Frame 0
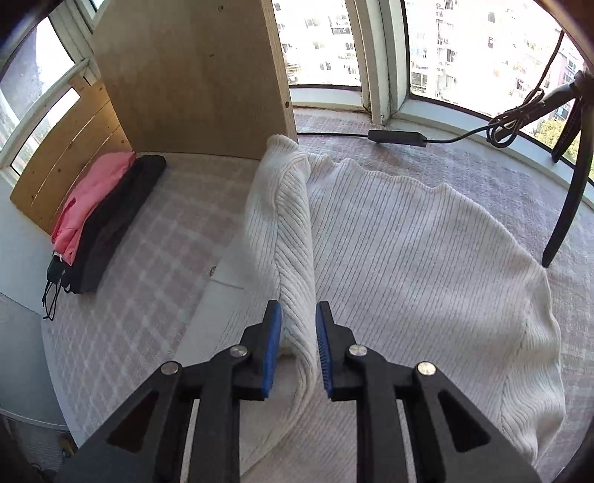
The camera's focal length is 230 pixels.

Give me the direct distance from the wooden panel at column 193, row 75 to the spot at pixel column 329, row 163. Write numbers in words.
twenty-one centimetres
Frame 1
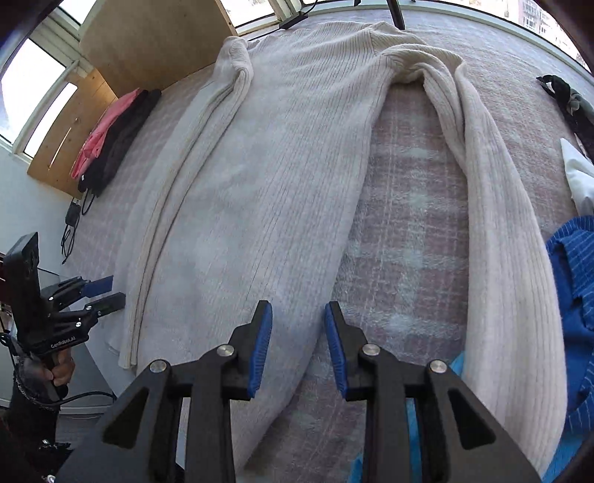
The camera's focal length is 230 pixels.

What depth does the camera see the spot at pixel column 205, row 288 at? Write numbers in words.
sixteen centimetres
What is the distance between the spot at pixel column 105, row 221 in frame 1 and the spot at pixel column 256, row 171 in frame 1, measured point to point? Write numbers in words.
thirty-three centimetres
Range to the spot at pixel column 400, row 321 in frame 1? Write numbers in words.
eleven centimetres
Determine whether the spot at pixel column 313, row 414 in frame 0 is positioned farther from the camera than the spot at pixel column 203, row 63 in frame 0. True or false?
false
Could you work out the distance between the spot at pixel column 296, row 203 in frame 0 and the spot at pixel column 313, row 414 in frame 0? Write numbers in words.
seventeen centimetres
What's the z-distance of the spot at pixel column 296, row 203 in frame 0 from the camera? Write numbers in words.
nineteen centimetres
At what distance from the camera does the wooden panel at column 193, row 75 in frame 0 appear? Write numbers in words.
twenty centimetres
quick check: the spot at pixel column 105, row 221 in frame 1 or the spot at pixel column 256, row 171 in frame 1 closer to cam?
the spot at pixel column 256, row 171 in frame 1
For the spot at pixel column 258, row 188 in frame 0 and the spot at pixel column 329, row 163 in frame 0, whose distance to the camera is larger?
the spot at pixel column 329, row 163 in frame 0
